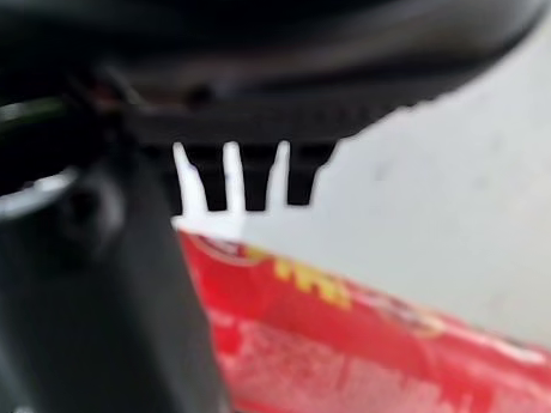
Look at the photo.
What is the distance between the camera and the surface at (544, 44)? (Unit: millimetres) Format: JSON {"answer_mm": 239}
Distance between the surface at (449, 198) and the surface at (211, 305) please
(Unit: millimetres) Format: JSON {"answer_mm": 235}
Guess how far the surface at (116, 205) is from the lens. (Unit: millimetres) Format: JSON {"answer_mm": 54}
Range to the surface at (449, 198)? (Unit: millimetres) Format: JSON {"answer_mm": 283}
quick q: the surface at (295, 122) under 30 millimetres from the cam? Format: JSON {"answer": false}
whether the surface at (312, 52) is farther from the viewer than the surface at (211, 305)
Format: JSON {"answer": false}
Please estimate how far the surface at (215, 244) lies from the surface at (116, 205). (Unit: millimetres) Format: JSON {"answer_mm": 66}
